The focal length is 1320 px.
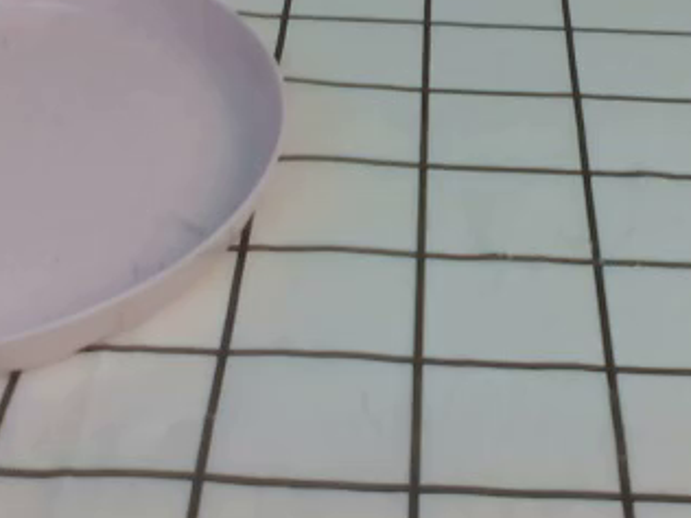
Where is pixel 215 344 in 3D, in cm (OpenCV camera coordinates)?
(-3.6, 2.4, 37.2)

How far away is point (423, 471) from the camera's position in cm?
34.4

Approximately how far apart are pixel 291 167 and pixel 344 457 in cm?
11.4

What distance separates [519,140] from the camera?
0.438 meters

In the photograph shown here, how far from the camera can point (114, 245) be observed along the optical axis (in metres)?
0.393

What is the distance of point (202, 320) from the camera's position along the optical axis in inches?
14.89

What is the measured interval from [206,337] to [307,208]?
60 mm

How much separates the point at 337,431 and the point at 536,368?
2.35 inches

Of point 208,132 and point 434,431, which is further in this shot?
point 208,132

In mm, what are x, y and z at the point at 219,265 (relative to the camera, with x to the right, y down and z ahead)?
(-37, 2, 392)

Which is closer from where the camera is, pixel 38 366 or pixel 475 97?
pixel 38 366

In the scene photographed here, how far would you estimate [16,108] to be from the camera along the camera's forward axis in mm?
438

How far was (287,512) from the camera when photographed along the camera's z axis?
335 millimetres

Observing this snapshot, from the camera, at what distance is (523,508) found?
0.336m

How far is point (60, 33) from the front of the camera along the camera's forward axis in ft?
1.536

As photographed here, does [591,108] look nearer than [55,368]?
No

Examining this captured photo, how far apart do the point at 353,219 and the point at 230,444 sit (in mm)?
91

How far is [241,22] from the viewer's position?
0.443 m

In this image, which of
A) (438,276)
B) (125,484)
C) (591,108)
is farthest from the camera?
(591,108)

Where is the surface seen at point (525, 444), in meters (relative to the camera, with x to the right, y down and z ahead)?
(0.048, 0.049, 0.350)

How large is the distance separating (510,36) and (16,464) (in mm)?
241

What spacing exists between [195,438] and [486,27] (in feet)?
0.696

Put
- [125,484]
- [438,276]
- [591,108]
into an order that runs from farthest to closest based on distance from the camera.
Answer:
[591,108] → [438,276] → [125,484]
